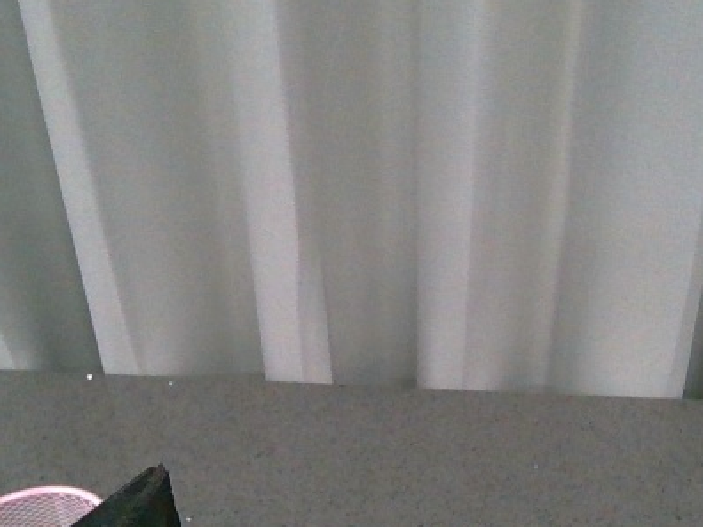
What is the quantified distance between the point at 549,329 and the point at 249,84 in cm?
32.7

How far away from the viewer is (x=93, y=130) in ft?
1.859

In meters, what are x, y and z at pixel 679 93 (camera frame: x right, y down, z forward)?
(0.234, -0.121, 0.502)

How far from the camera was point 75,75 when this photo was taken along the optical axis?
1.790 ft

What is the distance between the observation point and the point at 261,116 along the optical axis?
21.35 inches

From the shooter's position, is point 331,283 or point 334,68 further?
point 331,283

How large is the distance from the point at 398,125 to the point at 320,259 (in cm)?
12.8

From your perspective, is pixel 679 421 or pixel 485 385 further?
pixel 485 385

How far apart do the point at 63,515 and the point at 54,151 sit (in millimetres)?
314

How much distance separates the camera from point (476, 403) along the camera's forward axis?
1.989ft

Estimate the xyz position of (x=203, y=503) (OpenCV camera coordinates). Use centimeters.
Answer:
(-10.8, 17.5, 50.8)

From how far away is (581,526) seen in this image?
18.30 inches

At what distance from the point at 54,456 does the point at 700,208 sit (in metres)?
0.541

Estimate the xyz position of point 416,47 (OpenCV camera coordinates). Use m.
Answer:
(0.048, -0.158, 0.535)

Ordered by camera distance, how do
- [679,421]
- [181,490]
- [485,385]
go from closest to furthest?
1. [181,490]
2. [679,421]
3. [485,385]

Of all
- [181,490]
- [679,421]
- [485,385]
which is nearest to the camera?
[181,490]

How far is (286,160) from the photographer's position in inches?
21.63

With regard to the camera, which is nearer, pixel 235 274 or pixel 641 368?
pixel 641 368

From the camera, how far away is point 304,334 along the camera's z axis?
2.043ft

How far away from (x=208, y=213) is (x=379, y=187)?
15.4cm

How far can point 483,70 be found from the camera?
1.675 ft

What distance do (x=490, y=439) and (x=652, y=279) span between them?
186mm

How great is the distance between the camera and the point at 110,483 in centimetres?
53.2
